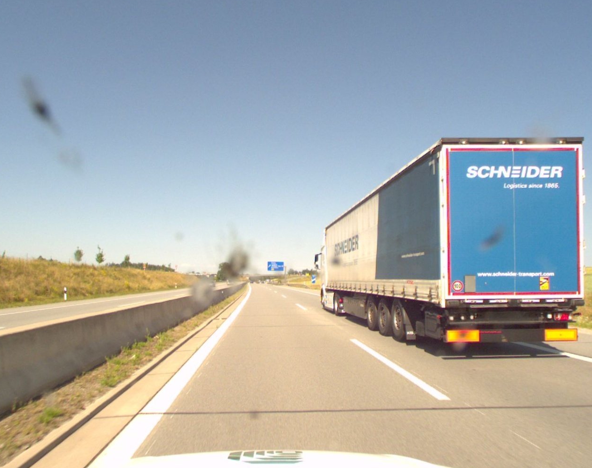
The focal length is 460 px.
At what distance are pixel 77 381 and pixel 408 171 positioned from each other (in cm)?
768

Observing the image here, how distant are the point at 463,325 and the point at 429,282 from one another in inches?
60.5

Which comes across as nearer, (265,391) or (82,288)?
(265,391)

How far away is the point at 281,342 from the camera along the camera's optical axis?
11.0 meters

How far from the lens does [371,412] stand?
5084mm

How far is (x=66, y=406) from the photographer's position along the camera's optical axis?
16.3ft

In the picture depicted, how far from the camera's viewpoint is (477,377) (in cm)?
698

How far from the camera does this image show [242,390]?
6194mm

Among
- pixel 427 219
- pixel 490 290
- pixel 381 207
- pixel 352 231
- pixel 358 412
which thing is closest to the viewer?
pixel 358 412

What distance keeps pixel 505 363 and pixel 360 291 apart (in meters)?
7.03

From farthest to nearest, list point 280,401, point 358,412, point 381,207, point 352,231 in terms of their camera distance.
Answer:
point 352,231 > point 381,207 > point 280,401 > point 358,412

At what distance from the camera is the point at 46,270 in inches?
1777

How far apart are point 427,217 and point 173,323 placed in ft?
28.9

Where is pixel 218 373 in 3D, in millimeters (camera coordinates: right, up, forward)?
(-1286, -2275, 7289)

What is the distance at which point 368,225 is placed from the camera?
45.2 feet

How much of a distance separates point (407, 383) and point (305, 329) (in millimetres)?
7468

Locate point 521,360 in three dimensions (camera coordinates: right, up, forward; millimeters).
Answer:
(4039, -2274, 8424)

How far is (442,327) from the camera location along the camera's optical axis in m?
8.50

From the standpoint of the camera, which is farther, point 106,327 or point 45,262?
point 45,262

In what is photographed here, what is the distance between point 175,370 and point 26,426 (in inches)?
133

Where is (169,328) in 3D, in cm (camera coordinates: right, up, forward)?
(-382, -281, 1324)

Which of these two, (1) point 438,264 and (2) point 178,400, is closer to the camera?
(2) point 178,400

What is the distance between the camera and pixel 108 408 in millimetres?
5370
